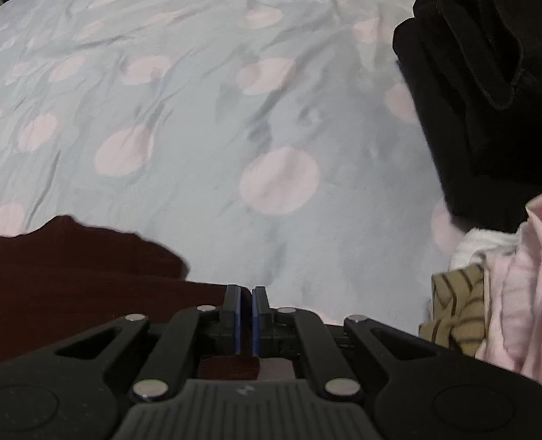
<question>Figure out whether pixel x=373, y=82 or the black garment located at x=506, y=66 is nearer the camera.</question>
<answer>The black garment located at x=506, y=66.</answer>
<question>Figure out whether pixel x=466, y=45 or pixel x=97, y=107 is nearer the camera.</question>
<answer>Pixel x=466, y=45.</answer>
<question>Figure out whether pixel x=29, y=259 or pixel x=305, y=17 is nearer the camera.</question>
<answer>Pixel x=29, y=259.</answer>
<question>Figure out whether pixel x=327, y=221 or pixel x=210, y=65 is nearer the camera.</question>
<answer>Pixel x=327, y=221.</answer>
